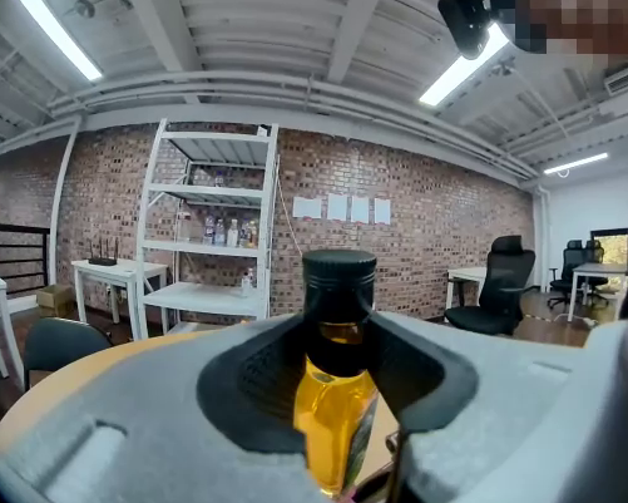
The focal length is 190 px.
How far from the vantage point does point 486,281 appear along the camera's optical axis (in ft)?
4.497

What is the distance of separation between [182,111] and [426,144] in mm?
3273

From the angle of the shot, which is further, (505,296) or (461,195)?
(461,195)

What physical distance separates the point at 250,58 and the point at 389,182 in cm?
216.8

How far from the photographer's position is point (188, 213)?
1.369 m

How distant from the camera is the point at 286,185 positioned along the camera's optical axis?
1904 mm

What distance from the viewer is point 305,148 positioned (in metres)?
1.913

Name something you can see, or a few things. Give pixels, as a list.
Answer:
- bottle [335,403]

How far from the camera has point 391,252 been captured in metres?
2.155

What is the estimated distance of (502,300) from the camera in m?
1.152

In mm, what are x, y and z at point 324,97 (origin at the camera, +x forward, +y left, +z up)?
(1532, -66, 1547)

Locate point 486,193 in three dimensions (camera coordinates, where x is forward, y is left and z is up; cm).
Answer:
(238.2, -297.8, 91.2)

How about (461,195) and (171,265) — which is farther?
(461,195)

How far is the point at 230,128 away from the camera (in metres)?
1.808

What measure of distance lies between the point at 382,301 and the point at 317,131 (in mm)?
2175

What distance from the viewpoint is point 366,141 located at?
2.014m

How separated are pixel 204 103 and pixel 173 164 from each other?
834 mm

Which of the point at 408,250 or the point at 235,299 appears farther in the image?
the point at 408,250
